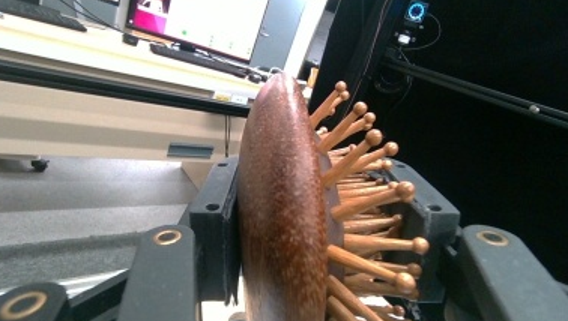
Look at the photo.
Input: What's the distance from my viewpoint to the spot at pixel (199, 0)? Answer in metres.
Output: Around 1.473 m.
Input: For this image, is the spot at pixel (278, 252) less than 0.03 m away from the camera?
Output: No
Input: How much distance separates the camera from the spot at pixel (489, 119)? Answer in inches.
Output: Around 43.6 in.
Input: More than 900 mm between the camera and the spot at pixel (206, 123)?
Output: Yes
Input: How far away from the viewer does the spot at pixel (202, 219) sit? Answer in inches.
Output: Maybe 3.0 in.
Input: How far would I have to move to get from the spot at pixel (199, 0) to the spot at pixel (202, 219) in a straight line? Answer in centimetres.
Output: That's roughly 162.4 cm.
